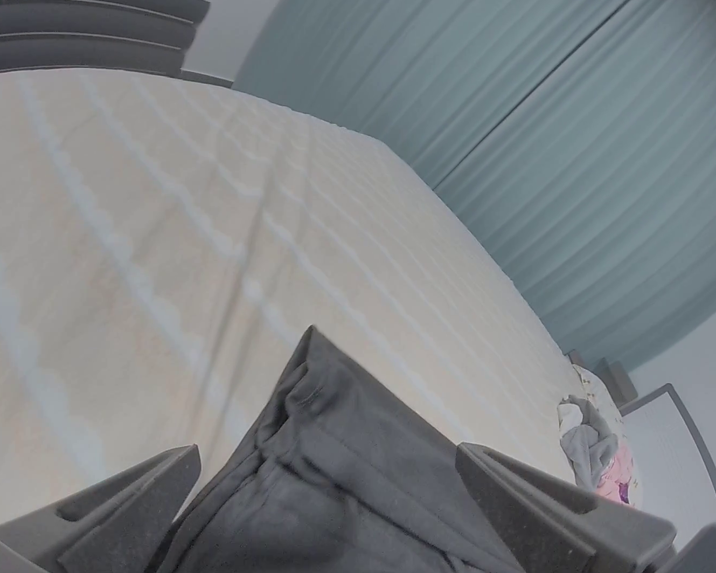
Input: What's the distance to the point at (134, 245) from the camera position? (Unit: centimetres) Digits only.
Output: 14.9
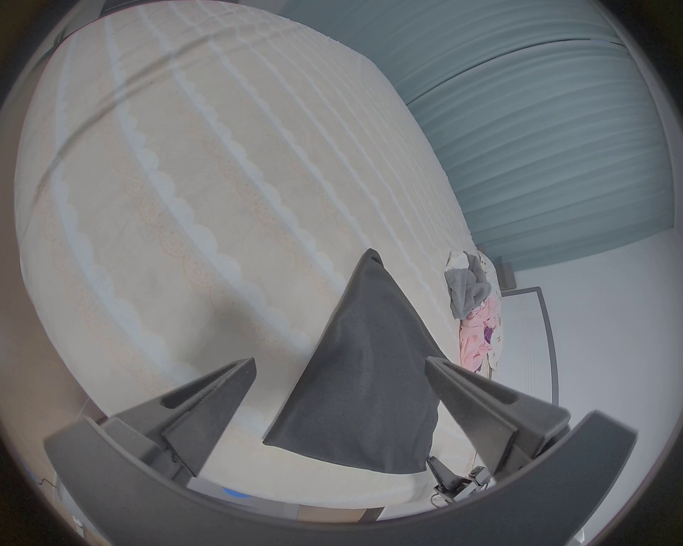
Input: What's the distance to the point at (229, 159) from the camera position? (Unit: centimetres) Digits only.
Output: 13.7
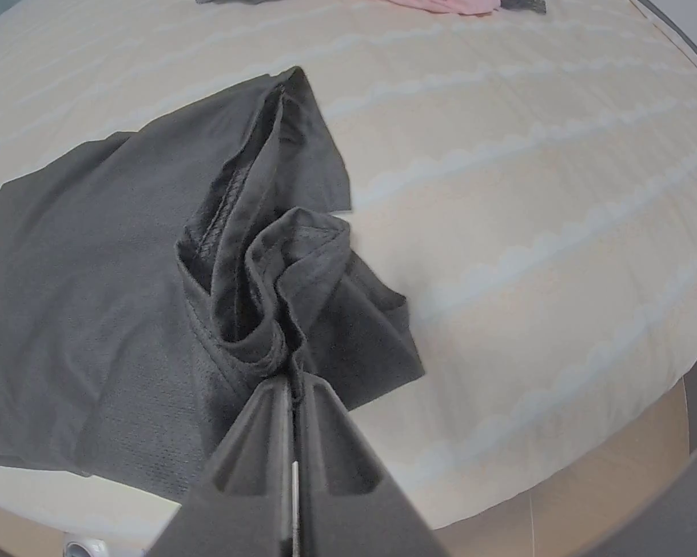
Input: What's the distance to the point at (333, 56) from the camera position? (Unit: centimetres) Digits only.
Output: 21.4
